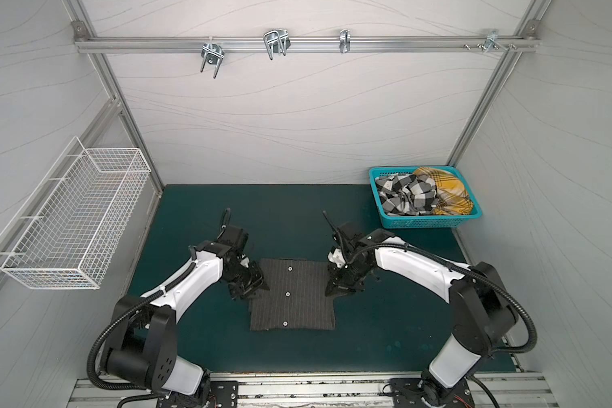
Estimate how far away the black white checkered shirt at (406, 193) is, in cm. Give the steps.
Edge pixels: (406, 171), (406, 215)
Physical size ≈ 17.0 cm
Size in pixels = 215 - 171 = 44 px
Focal length ≈ 300 px
Depth = focal length × physical size / size in pixels = 300 × 17.0 / 44 = 115.9 cm
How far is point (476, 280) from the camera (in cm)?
52.0
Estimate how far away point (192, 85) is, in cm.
93.1
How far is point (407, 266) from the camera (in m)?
0.570
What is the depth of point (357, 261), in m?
0.685
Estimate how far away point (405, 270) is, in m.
0.588
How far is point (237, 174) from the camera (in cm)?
123.3
